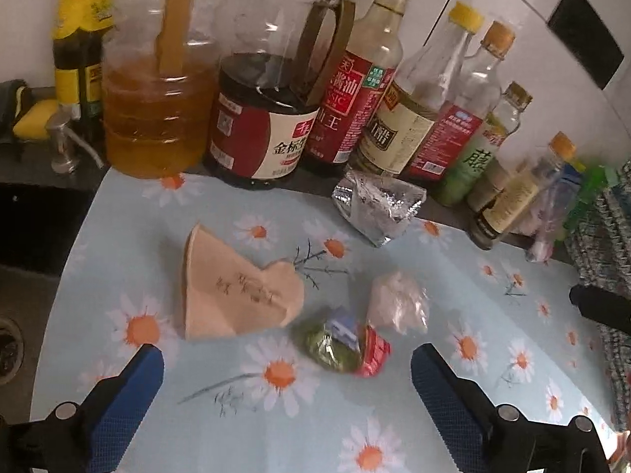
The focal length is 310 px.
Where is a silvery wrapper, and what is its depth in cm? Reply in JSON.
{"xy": [381, 206], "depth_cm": 27.8}
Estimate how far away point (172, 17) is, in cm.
15.7
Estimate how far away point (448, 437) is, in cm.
7.5
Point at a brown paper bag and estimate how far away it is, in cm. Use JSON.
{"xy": [231, 297], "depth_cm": 20.2}
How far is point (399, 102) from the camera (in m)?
0.254
